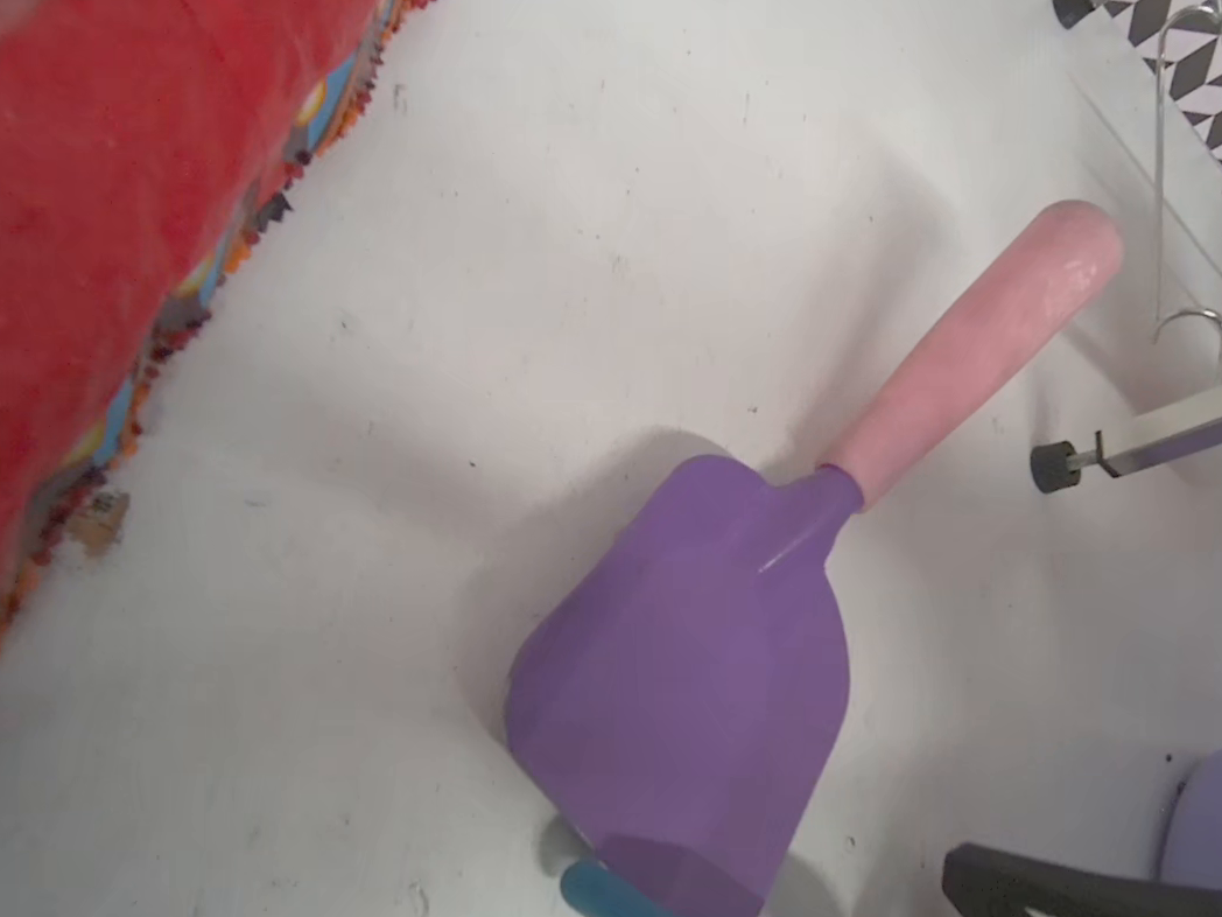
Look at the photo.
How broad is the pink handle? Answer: 22 mm
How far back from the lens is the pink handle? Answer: 202 mm
